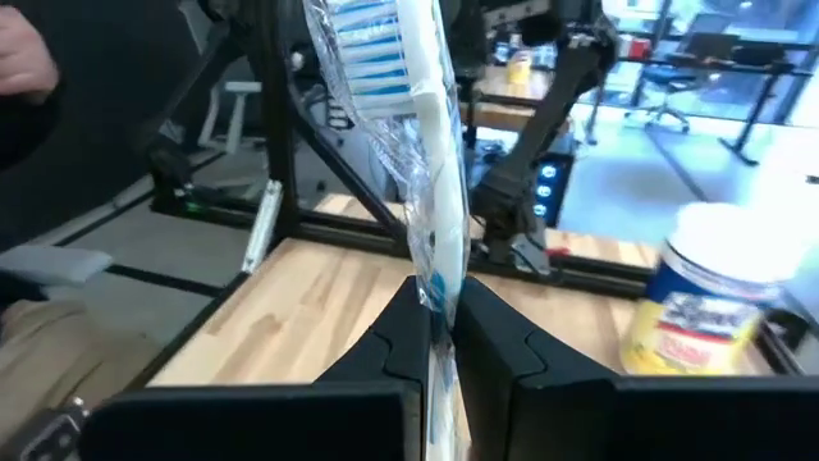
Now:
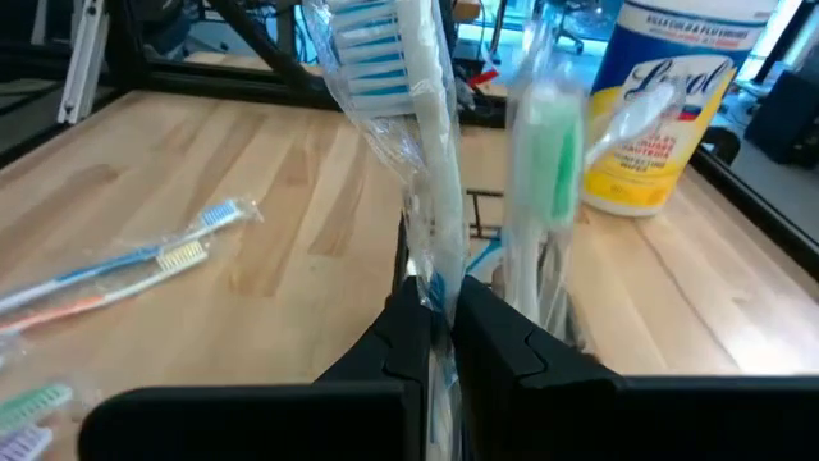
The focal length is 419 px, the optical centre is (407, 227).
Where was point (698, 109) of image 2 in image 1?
[729, 335]
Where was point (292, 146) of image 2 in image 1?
hidden
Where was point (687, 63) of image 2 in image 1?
[714, 303]
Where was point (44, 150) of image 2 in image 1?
[235, 297]
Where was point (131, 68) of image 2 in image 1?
[287, 220]
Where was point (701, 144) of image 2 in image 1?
[766, 322]
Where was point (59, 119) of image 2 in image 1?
[243, 268]
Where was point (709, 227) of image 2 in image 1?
hidden
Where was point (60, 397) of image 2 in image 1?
out of view
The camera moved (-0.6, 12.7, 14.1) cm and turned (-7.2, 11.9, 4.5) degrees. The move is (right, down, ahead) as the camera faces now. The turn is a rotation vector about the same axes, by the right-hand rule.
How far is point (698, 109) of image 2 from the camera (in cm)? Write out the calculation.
In image 1: (729, 335)
Lens distortion: small
Without the rotation = (729, 335) rotated by (7.2, -11.9, -4.5) degrees = (608, 252)
Parallax in y = 252 − 109 = 143 px
Pixels from centre = 252 − 227 = 25 px
Depth = (focal length × move down − pixels from centre × move ahead) / parallax = (419 × 12.7 − 25 × 14.1) / 143 = (5321.3 − 352.5) / 143 = 4968.8 / 143 = 34.7 cm
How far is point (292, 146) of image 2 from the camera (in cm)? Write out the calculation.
In image 1: hidden, so can't triangulate
Depth ≈ 46.0 cm
